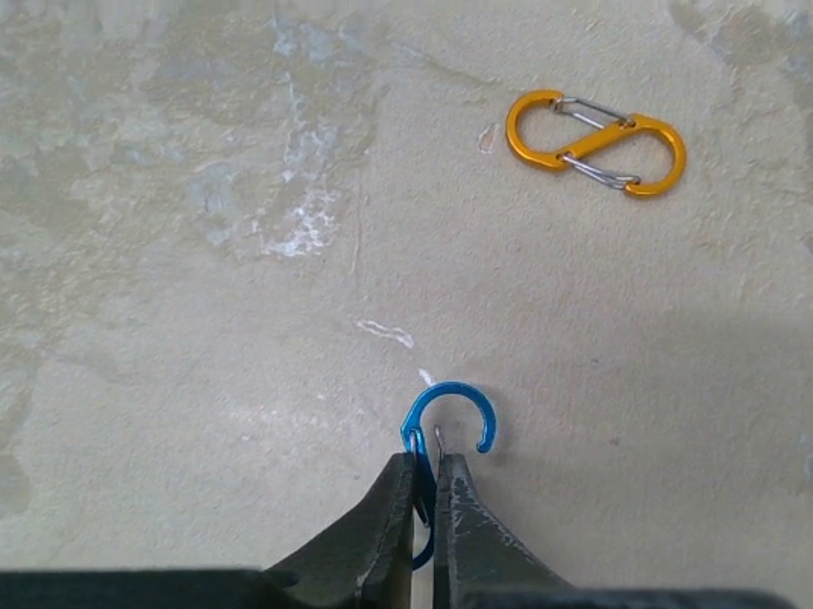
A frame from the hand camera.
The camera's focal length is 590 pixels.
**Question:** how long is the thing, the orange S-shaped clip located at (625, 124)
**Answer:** 5.1 centimetres.

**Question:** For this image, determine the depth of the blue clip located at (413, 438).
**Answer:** 16.0 centimetres.

